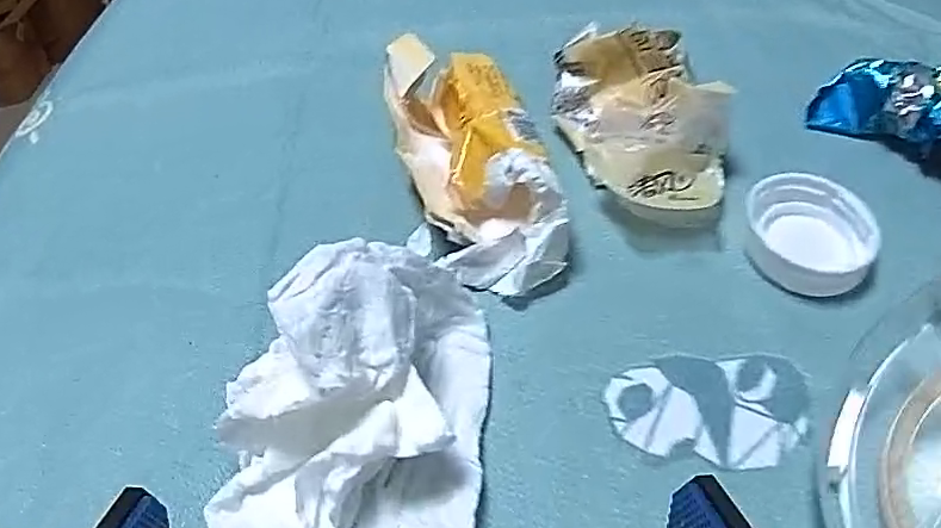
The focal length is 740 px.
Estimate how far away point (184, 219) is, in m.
0.229
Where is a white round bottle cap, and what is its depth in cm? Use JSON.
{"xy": [812, 238], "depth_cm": 18.5}
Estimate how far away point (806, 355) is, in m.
0.167
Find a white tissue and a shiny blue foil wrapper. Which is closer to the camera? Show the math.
White tissue: pixel (356, 421), depth: about 14.4 cm
Shiny blue foil wrapper: pixel (911, 104), depth: about 20.0 cm
Comparison: 14.4 < 20.0
Closer to the camera: white tissue
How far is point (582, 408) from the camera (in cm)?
16.7
